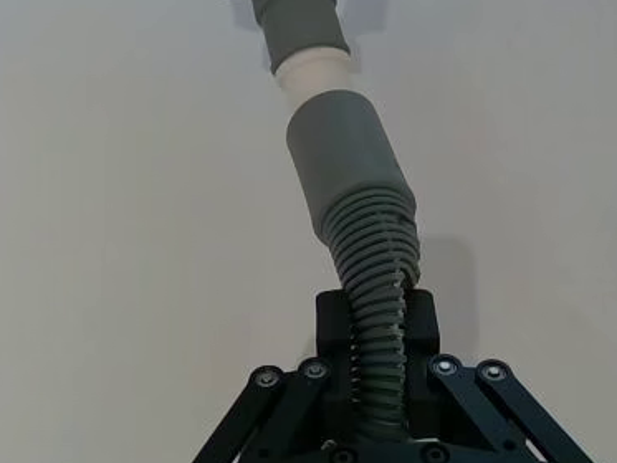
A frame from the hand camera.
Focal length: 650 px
Q: How far apart are the spot at pixel (45,28) and the spot at pixel (554,263) in real space, point to point?
Options: 284 mm | 139 mm
A: 284 mm
Q: The spot at pixel (103,113) to the spot at pixel (377,293), how far?
Options: 205 mm | 413 mm
A: 205 mm
Q: Does the spot at pixel (86,429) appear deeper in the image than the spot at pixel (377,293)?
Options: Yes | No
A: Yes
